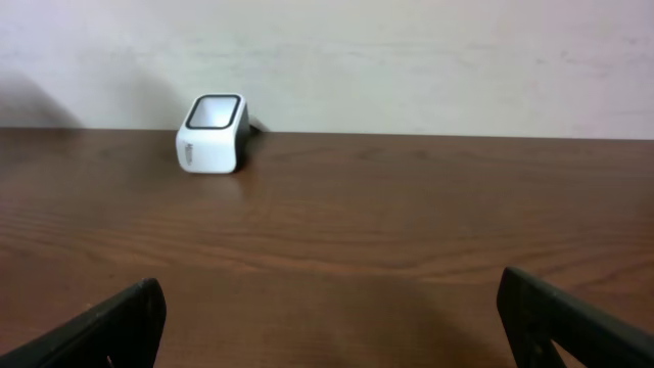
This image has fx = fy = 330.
The distance from the camera to point <475, 205> is 0.408 metres.
Of point <293, 36> and point <523, 350>, the one in front from the camera's view is point <523, 350>.
The direct distance between point <131, 213> and the scanner seen at <213, 135> works out to 0.144 metres.
Between point <568, 58> and point <131, 213>, the one lying at greater depth is point <568, 58>.
The scanner seen at <213, 135> appears at a camera distance of 0.463 metres.
Point <331, 254> is farther from the camera than point <584, 343> by 0.277 metres.
